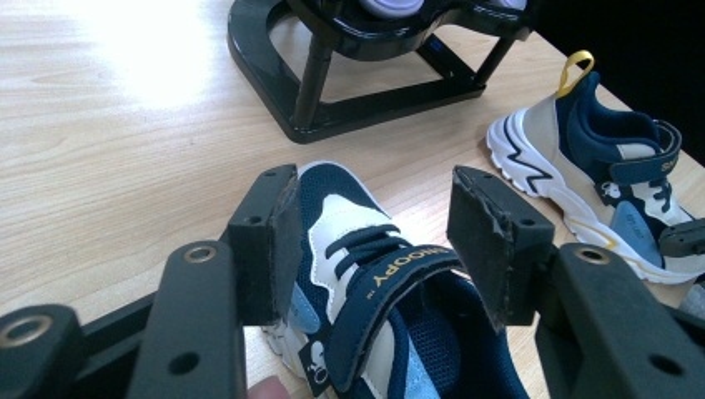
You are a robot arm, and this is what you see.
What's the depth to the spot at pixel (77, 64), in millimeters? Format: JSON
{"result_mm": 275}
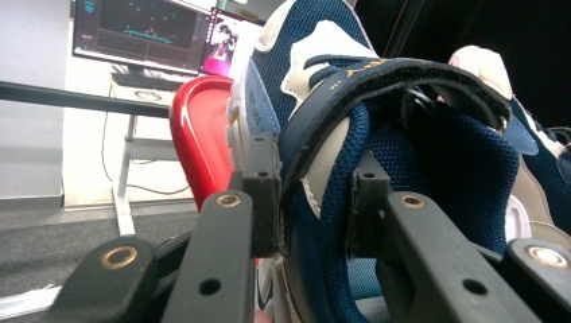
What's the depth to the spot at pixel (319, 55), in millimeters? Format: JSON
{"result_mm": 144}
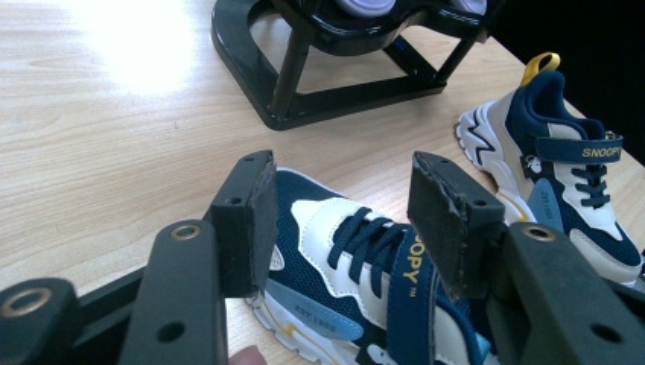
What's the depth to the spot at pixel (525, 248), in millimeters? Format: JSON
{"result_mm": 66}
